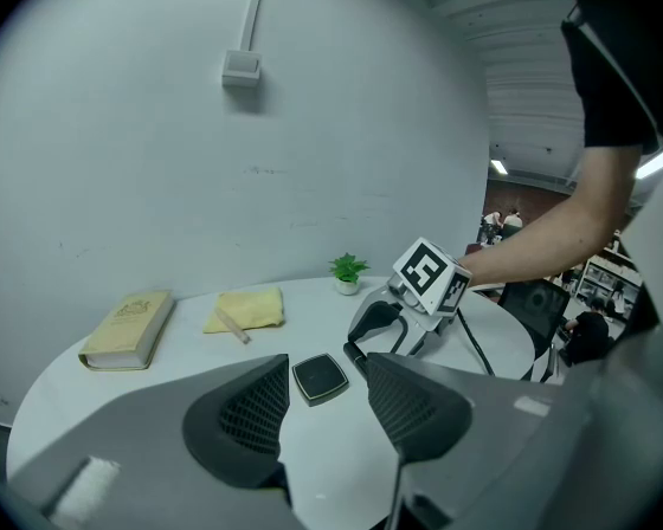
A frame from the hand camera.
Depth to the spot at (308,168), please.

19.1 inches

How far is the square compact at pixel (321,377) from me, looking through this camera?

8.8 inches

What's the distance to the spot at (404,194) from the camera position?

28.9 inches

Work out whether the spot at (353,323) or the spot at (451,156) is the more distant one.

the spot at (451,156)

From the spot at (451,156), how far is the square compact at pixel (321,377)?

50.2 inches

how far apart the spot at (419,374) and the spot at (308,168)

21.4 inches

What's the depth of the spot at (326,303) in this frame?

17.3 inches

